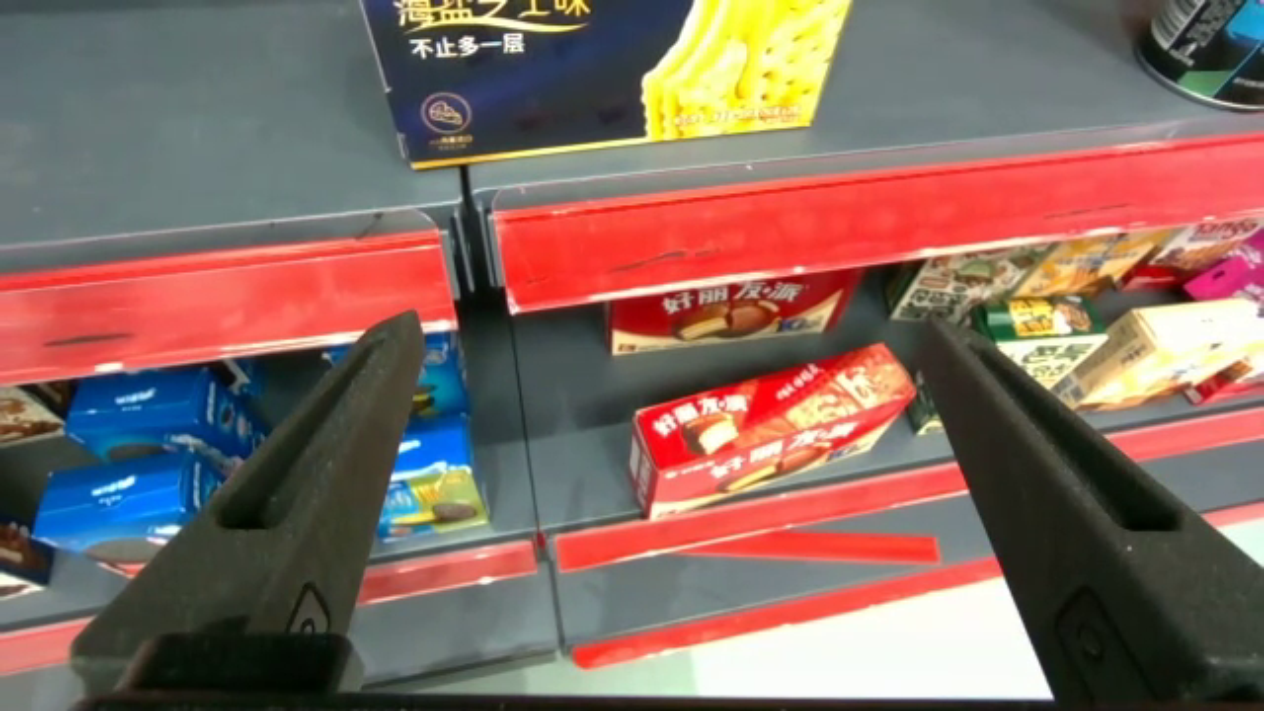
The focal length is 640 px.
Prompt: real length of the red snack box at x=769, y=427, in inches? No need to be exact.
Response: Maybe 10 inches.

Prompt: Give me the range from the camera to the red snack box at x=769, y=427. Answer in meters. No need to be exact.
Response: I'd say 0.52 meters.

